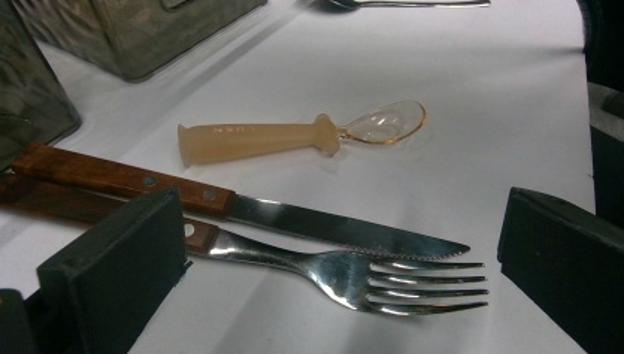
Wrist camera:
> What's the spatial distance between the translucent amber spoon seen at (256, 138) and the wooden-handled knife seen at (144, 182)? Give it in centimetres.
5.4 cm
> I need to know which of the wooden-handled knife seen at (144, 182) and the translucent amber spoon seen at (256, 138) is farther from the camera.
The translucent amber spoon
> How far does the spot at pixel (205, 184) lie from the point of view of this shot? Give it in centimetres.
14.3 cm
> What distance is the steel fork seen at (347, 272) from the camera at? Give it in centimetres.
13.1 cm
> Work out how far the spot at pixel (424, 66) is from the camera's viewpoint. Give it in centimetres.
23.6 cm
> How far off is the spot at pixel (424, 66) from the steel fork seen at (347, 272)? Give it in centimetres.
17.3 cm
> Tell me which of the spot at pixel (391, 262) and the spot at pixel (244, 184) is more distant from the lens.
The spot at pixel (244, 184)
